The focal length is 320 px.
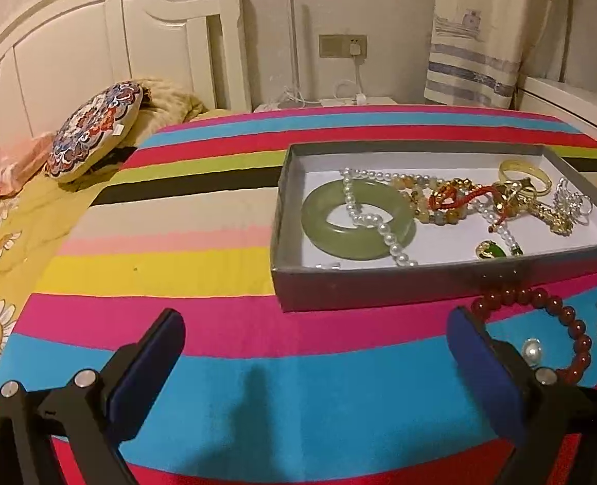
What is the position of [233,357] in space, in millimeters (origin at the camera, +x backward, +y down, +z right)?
(-159, 61, -35)

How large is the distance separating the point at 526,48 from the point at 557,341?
0.76 m

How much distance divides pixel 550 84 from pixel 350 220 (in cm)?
69.6

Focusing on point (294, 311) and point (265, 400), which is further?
point (294, 311)

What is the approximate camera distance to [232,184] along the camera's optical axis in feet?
1.00

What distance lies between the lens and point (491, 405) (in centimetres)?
7.0

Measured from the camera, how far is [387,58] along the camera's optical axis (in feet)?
3.33

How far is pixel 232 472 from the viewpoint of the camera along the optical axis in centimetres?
11.0

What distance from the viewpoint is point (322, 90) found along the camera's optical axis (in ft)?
3.59

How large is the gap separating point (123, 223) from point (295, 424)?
0.24m

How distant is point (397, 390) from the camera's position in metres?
0.14

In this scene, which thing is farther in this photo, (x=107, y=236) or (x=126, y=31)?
(x=126, y=31)

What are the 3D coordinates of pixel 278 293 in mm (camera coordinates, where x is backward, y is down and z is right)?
(-171, 28, -11)

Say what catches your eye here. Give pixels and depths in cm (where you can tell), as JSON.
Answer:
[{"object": "jade bangle", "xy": [333, 234]}, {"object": "striped cloth", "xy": [214, 398], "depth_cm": 14.0}, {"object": "grey box", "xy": [420, 290], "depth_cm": 16.7}, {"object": "pearl", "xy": [532, 351], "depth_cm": 12.5}, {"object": "patterned cushion", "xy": [93, 139], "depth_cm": 67.3}, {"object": "dark red bead bracelet", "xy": [569, 321]}]

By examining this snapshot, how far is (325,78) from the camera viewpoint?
1.07 metres

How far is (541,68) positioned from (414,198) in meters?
0.75

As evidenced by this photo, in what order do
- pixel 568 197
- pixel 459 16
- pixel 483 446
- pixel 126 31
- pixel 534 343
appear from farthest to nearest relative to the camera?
pixel 126 31 > pixel 459 16 > pixel 568 197 > pixel 534 343 > pixel 483 446

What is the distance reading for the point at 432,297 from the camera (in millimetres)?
171
